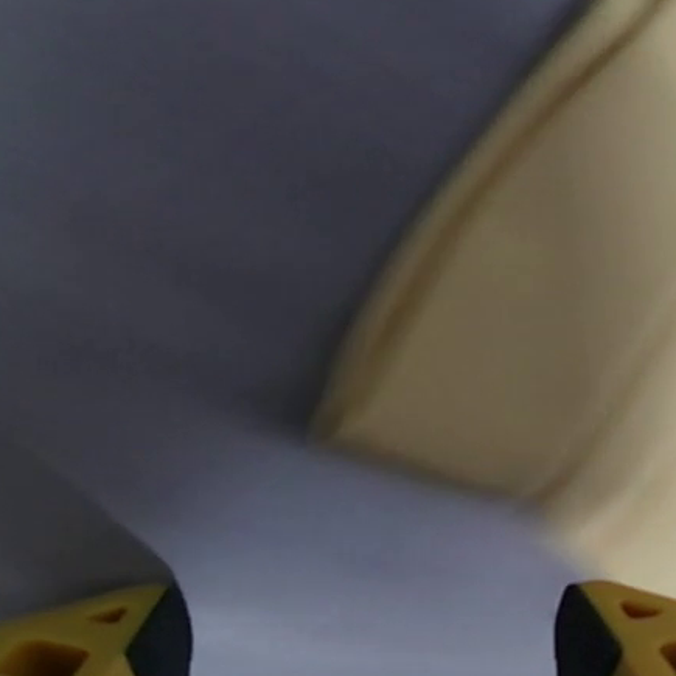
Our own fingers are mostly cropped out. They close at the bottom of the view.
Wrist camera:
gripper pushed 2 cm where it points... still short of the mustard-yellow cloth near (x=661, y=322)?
yep
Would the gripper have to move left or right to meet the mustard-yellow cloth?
right
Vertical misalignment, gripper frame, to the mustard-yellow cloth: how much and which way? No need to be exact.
up by 4 cm
